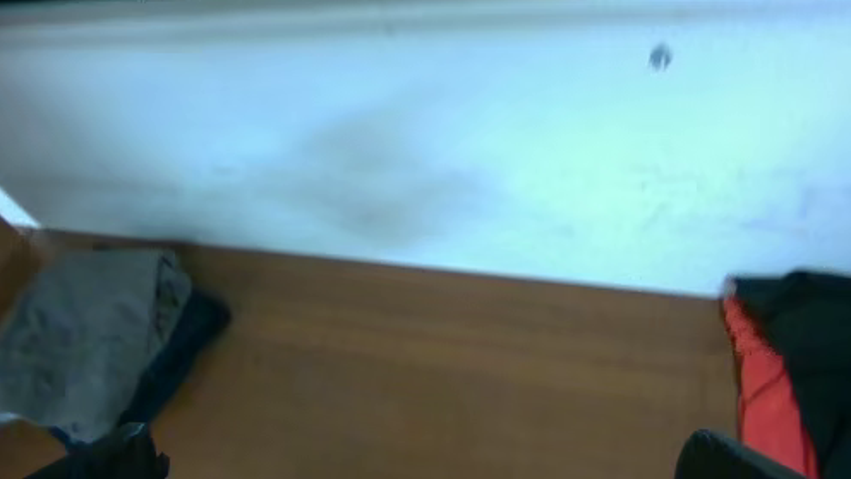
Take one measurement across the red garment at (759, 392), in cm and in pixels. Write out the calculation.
Physical size ≈ 5.5 cm
Opposite edges: (740, 400), (790, 382)
Size in pixels = √((790 - 740)² + (400 - 382)²) = 53 px
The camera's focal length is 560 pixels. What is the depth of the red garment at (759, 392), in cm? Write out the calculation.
Depth = focal length × physical size / size in pixels = 560 × 5.5 / 53 = 58.1 cm
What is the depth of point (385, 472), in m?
0.624
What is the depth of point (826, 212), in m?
0.541
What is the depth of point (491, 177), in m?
0.628
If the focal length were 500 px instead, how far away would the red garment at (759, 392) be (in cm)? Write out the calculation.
Depth = focal length × physical size / size in pixels = 500 × 5.5 / 53 = 51.9 cm
